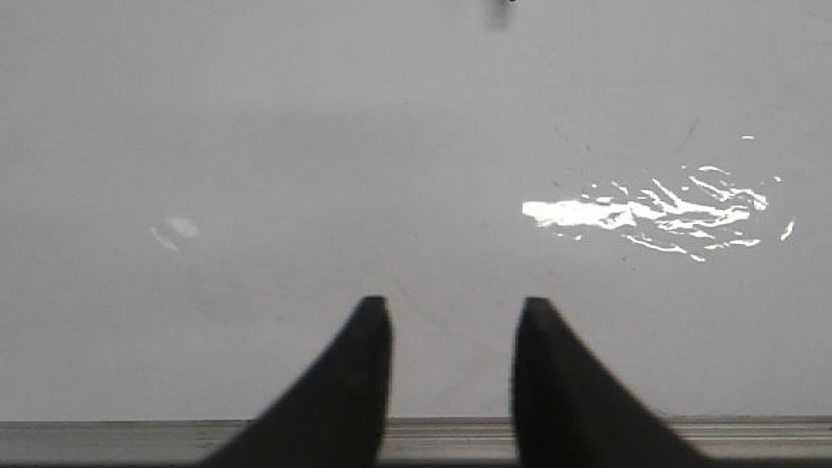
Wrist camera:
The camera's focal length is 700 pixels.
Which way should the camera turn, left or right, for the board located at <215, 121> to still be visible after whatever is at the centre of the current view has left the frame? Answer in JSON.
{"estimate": "left"}
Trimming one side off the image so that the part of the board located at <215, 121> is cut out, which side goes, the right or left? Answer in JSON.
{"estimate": "left"}
